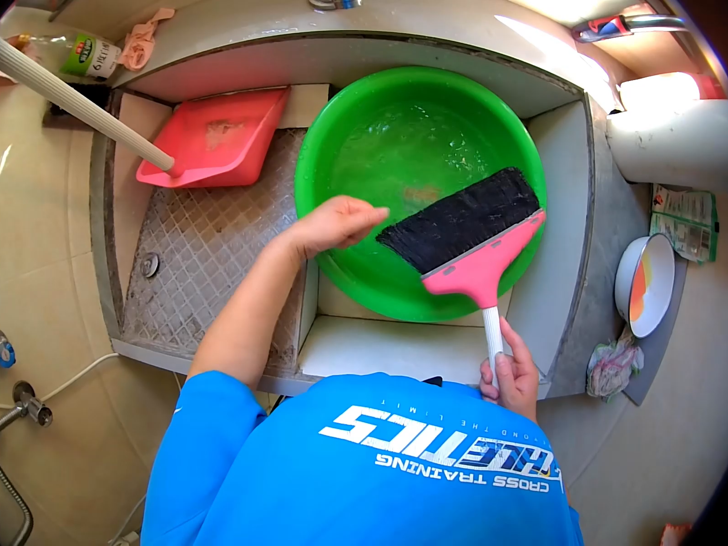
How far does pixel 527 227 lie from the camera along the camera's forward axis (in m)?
0.305

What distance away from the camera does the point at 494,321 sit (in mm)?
308

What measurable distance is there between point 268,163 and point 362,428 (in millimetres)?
419

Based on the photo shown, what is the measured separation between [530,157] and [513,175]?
0.226ft

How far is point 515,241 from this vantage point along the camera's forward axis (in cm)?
30.6

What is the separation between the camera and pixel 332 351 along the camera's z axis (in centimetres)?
42.6

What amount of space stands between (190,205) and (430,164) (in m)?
0.413

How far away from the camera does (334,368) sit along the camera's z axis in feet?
1.253

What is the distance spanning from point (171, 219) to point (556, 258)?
660 millimetres

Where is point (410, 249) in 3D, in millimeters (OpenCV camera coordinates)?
(54, -27, 325)

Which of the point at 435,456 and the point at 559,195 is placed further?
the point at 559,195

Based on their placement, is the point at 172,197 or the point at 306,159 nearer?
the point at 306,159

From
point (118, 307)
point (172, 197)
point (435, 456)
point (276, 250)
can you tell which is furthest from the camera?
point (172, 197)

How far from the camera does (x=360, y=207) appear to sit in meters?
0.325

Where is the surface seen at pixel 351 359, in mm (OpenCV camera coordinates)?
(-17, 131, 409)

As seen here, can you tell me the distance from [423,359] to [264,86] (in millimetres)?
552

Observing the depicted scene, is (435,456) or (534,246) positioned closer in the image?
(435,456)

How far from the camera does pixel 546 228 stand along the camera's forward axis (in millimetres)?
411

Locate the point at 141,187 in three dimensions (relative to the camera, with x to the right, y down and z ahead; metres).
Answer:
(-0.406, -0.165, 0.377)

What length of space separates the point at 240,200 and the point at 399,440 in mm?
403

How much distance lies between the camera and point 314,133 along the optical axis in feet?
1.128

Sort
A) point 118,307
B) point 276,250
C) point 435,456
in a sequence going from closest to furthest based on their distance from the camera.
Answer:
point 435,456 < point 276,250 < point 118,307

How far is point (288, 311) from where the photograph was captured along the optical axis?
0.368 metres
